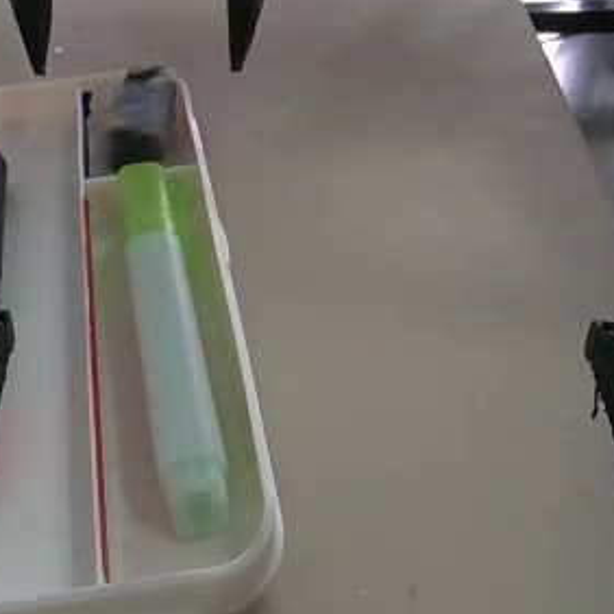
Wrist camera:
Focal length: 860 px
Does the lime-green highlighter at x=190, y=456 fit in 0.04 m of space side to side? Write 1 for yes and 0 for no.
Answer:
1
